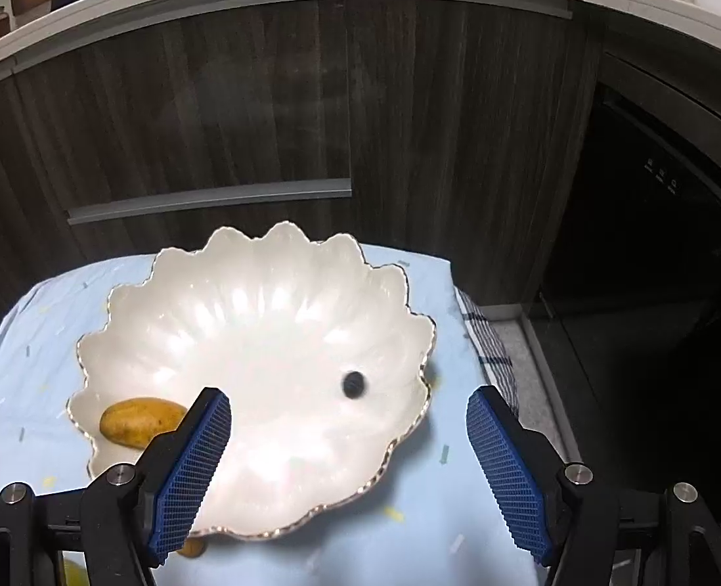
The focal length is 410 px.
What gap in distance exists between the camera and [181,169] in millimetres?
626

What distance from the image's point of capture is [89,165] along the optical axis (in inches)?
23.28

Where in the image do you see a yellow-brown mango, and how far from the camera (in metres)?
(140,420), 0.253 metres

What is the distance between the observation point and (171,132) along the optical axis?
575 millimetres

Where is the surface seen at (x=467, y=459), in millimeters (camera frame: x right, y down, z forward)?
(80, 123, 275)

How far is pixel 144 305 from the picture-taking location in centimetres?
33.8

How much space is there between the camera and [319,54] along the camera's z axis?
51.7 cm

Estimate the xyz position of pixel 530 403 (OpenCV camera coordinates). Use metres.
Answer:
(0.379, 0.246, 0.827)

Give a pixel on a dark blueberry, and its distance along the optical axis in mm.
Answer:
(354, 385), 321 mm

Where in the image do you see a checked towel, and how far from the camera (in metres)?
(490, 343), 0.365 metres

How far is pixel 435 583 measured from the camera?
21.4 centimetres

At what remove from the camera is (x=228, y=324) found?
1.225 feet

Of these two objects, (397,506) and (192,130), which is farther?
(192,130)

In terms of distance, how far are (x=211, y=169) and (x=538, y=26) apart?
58.9 cm

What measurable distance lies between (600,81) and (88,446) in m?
0.801

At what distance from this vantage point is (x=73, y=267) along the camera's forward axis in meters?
0.748

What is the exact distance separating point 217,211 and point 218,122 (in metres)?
0.172

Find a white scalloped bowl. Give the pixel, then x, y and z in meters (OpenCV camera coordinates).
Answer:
(270, 325), at (-0.084, 0.031, 0.374)

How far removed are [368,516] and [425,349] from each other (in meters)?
0.125

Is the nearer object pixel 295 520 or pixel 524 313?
pixel 295 520

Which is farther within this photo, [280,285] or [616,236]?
[616,236]
